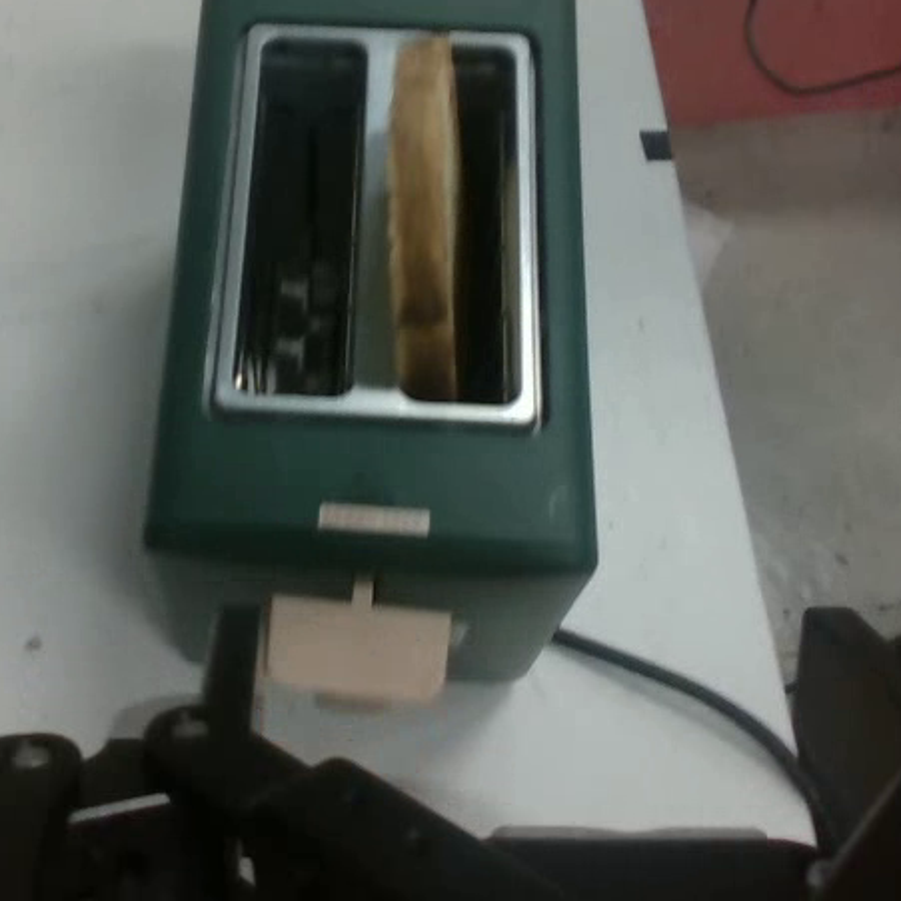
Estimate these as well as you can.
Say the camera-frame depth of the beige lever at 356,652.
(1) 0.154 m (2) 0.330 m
(2) 0.330 m
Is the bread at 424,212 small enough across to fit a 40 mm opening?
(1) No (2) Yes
(2) Yes
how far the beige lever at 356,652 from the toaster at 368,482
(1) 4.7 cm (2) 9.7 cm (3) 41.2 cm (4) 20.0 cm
(1) 4.7 cm
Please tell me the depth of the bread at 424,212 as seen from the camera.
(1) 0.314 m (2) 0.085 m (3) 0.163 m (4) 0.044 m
(1) 0.314 m
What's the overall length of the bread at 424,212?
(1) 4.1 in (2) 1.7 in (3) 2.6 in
(1) 4.1 in
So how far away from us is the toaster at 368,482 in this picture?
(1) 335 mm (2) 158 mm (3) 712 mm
(1) 335 mm
